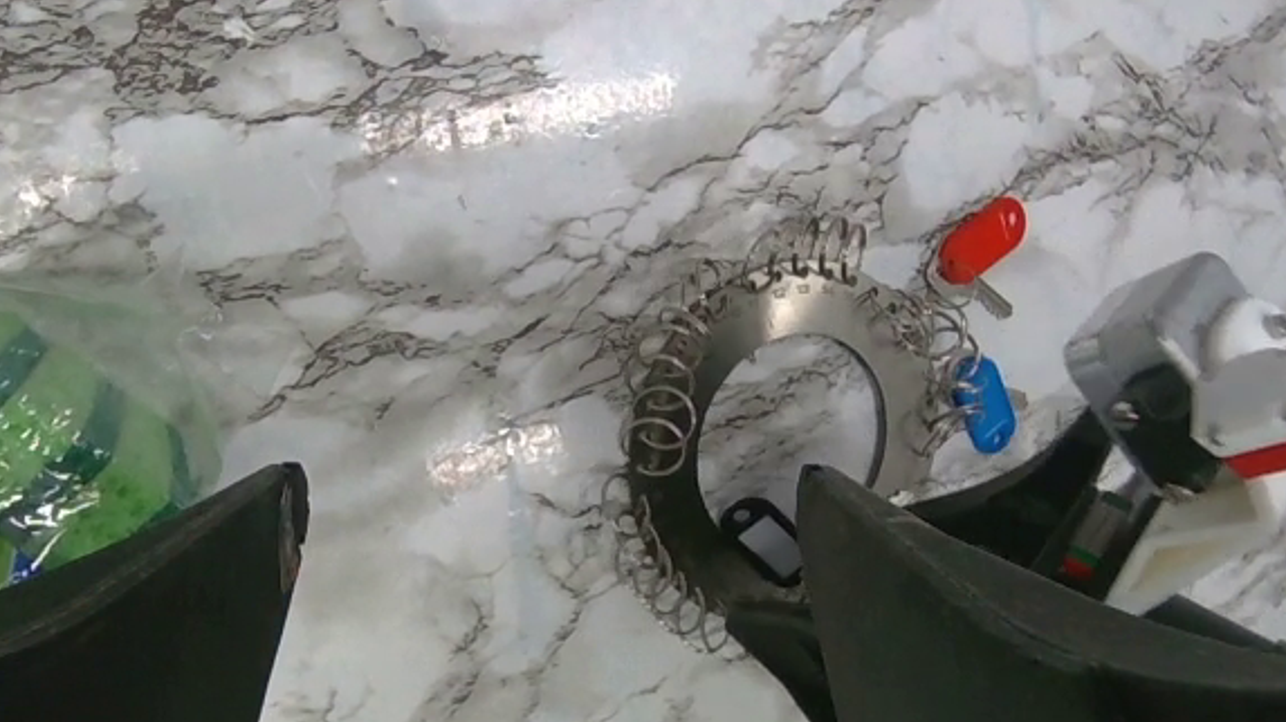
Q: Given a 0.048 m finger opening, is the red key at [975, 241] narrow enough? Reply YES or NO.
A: YES
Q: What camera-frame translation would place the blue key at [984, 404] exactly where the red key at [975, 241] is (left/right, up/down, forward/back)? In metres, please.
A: left: 0.013 m, up: 0.065 m and back: 0.020 m
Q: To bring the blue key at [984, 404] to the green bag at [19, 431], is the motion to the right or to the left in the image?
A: left
